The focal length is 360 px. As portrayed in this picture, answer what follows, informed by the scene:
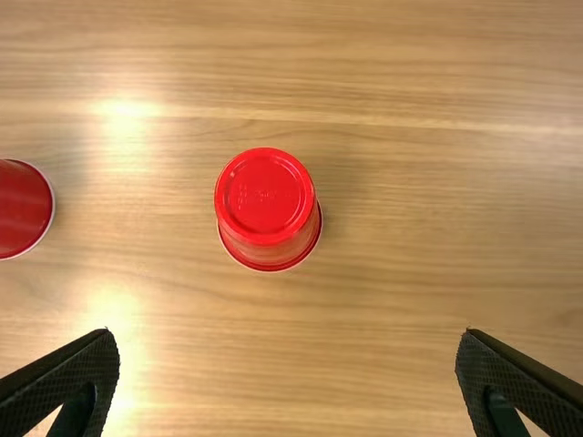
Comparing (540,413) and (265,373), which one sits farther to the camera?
(265,373)

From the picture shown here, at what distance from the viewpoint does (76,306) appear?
0.319 metres

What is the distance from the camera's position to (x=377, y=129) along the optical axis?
34.8 cm

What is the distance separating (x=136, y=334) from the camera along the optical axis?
1.040ft

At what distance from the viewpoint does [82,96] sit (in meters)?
0.347

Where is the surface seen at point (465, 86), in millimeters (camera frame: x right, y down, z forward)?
(182, -136, 356)

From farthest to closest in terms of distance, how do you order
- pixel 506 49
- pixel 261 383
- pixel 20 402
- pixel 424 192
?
pixel 506 49, pixel 424 192, pixel 261 383, pixel 20 402

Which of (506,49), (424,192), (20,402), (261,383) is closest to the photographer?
(20,402)

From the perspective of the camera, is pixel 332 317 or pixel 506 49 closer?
pixel 332 317

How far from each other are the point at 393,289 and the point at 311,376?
108 millimetres

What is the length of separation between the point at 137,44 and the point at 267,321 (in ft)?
0.999

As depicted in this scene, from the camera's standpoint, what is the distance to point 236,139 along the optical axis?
34.4 centimetres

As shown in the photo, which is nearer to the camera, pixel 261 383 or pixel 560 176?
pixel 261 383

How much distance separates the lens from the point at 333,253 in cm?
33.0

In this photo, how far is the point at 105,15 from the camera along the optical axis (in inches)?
14.13

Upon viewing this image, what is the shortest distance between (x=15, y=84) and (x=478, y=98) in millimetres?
464

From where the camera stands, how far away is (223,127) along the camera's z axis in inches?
13.58

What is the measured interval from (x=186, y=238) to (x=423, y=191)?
23.0 centimetres

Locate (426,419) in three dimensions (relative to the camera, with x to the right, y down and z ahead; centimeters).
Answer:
(12.6, 17.8, 31.2)

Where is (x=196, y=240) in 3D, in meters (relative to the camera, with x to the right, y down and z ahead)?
(-0.083, 0.019, 0.330)

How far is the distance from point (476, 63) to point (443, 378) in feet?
1.025

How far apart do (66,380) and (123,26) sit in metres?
0.385

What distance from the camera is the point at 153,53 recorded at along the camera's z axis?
354 mm
